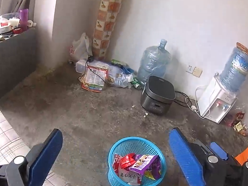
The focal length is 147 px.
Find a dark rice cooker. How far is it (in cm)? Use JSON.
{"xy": [157, 94], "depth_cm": 102.1}
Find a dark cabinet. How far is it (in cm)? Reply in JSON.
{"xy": [5, 65], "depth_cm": 80.4}
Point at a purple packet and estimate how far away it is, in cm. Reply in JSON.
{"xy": [143, 162], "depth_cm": 53.7}
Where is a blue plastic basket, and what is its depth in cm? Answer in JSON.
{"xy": [122, 147], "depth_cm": 64.7}
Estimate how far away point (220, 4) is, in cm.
93.4
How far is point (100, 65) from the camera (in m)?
1.317
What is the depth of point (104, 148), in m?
0.796
